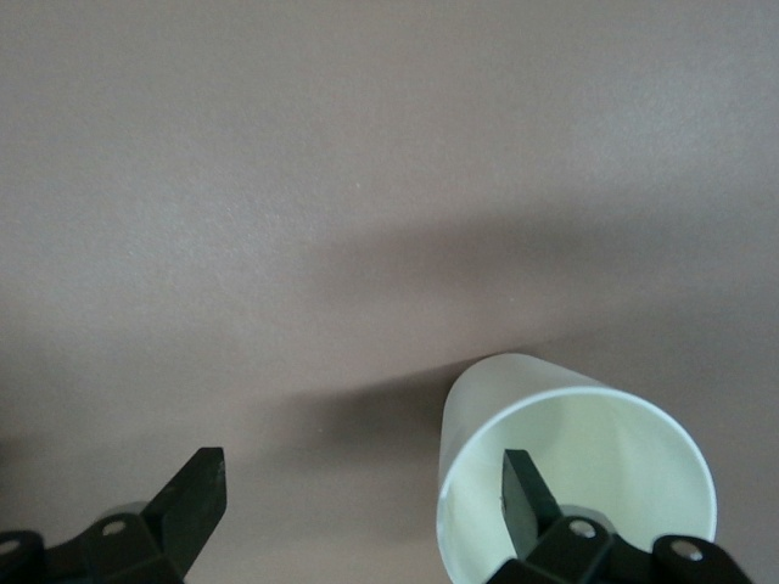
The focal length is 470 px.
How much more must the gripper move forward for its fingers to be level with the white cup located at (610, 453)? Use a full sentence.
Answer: The white cup located at (610, 453) lies ahead of the gripper tips, along the gripper axis, by 0.017 metres.
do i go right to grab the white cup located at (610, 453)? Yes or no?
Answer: yes
